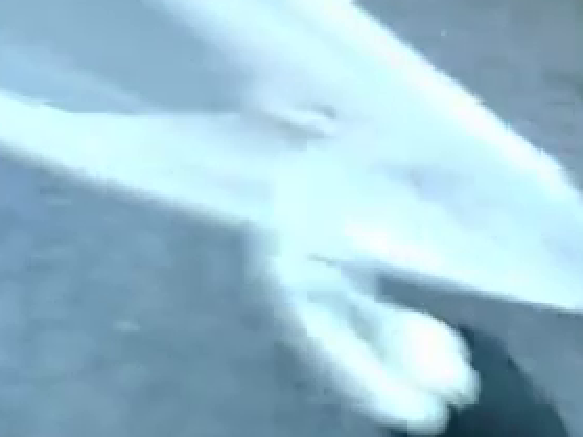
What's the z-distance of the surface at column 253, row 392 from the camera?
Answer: 26.9 centimeters.
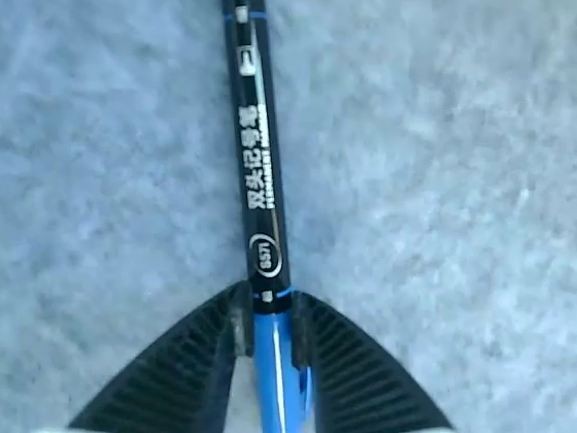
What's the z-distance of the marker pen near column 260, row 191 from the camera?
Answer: 11.1 centimeters.
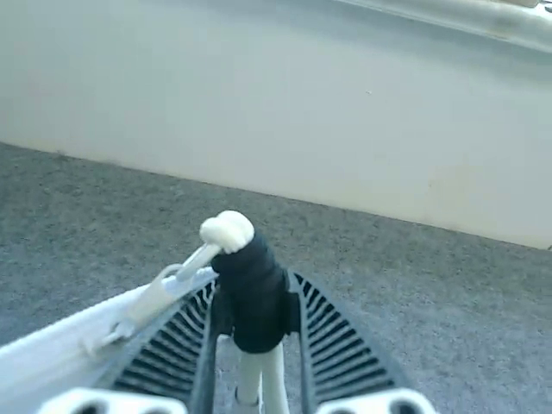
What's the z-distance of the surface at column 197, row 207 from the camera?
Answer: 42.1 centimeters.
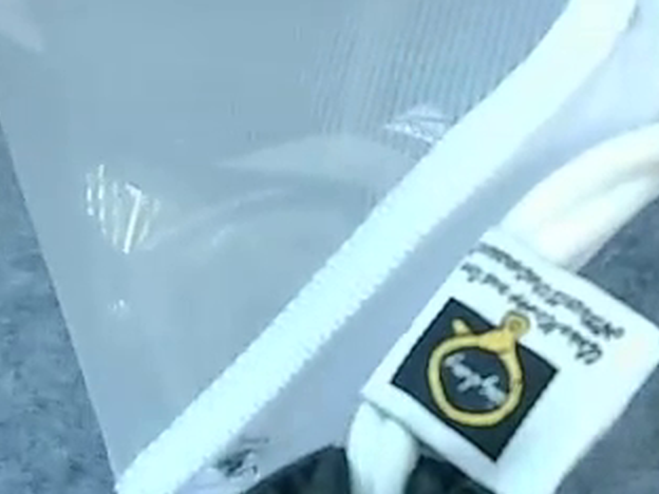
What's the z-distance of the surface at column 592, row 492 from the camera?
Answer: 19.4 centimeters.
